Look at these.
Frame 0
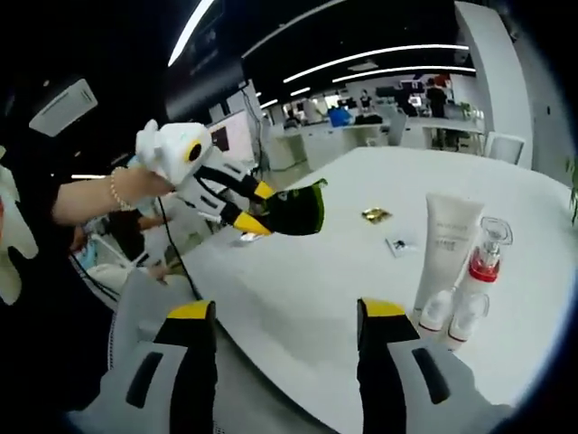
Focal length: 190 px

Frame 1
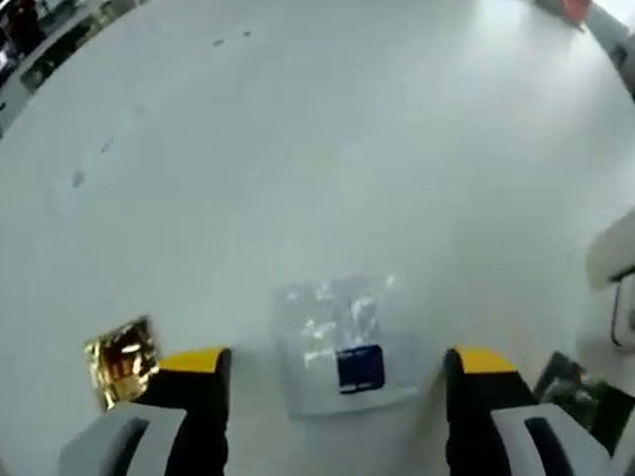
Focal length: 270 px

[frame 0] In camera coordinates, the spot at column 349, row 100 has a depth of four hundred fifty centimetres.
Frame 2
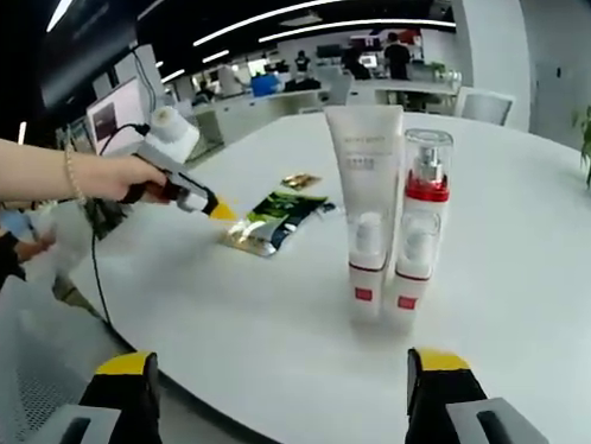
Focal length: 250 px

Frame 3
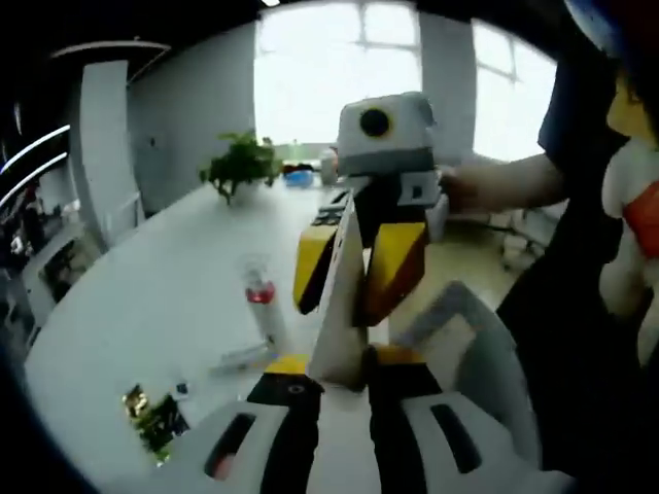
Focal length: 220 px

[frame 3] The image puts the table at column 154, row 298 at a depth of forty-one centimetres.
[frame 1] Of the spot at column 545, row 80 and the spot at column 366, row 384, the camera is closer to the spot at column 366, row 384.
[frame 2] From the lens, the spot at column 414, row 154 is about eighteen centimetres away.
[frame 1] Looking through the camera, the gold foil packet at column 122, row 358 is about twelve centimetres away.
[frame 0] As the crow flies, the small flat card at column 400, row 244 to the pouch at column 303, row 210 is twenty-seven centimetres.
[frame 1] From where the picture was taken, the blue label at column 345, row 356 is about twelve centimetres away.
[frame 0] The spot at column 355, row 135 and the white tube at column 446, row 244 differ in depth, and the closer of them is the white tube at column 446, row 244.
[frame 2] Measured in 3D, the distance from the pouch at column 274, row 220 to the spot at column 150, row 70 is four hundred eighty-four centimetres.
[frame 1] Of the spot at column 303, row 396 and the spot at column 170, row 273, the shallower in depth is the spot at column 303, row 396.
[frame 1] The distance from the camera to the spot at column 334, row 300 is thirteen centimetres.
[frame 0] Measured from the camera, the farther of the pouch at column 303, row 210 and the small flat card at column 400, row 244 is the small flat card.
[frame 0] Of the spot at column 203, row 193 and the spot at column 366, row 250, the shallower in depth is the spot at column 203, row 193.
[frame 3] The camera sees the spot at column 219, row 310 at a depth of forty-one centimetres.
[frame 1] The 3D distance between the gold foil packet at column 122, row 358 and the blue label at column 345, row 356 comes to thirteen centimetres.
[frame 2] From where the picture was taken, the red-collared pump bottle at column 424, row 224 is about fifteen centimetres away.
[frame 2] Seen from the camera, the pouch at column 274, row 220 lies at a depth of forty-one centimetres.
